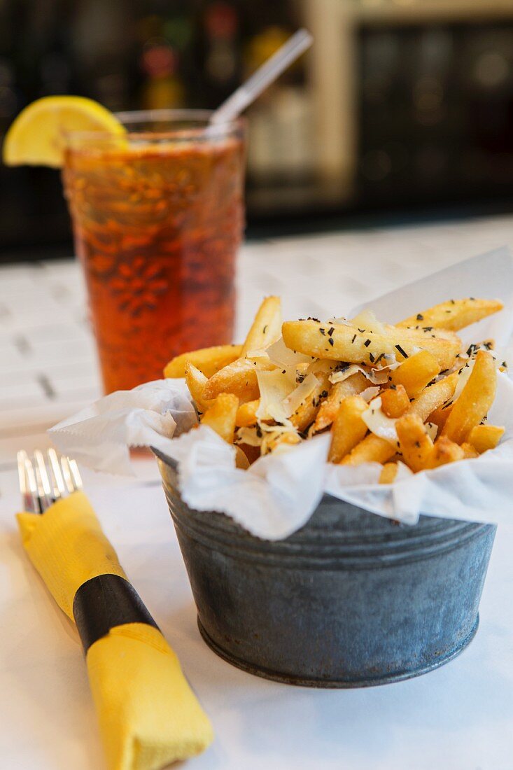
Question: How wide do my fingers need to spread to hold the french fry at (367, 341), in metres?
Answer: 0.012m

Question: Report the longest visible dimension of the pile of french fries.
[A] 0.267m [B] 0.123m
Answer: B

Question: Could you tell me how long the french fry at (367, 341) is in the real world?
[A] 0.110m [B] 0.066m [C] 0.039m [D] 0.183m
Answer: B

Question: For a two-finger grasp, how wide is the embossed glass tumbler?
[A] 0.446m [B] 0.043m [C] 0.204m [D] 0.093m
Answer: D

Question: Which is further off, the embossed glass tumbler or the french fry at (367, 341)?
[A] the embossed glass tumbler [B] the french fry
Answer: A

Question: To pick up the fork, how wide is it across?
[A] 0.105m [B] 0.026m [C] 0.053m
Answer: B

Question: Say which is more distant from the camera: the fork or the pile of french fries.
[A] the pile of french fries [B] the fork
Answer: B

